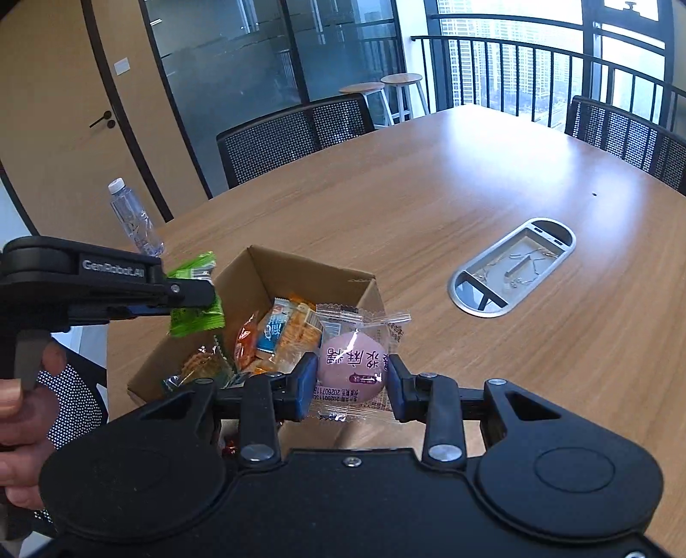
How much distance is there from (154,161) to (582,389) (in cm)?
213.6

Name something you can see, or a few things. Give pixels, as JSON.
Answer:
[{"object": "clear-wrapped pink round bun", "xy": [353, 369]}]

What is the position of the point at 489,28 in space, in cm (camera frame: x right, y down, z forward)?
(92.9, -170.9, 148.3)

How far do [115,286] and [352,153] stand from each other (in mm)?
712

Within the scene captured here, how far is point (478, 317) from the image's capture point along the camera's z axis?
1.153 ft

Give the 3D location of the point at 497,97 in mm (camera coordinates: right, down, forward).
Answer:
(925, -1175, 1618)

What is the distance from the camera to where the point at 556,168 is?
1.856 feet

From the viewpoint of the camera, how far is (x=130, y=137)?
141.8cm

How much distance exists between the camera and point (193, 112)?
1571 millimetres

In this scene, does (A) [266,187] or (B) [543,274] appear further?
(A) [266,187]

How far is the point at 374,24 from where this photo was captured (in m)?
1.775

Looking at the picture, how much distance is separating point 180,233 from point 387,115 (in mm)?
1745

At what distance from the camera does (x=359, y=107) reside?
33.66 inches

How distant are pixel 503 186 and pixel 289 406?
589 mm

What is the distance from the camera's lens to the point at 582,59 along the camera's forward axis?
3.269 ft

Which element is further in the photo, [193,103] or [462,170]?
[193,103]

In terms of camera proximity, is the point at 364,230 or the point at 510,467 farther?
the point at 364,230

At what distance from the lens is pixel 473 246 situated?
1.434 ft
